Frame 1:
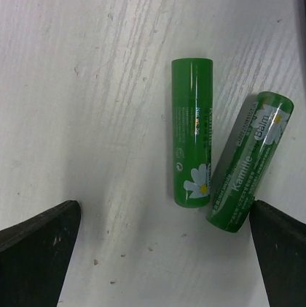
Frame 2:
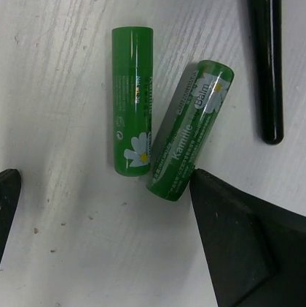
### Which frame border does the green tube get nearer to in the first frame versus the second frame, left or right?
right

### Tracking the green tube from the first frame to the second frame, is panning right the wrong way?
yes

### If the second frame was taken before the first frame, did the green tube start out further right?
no

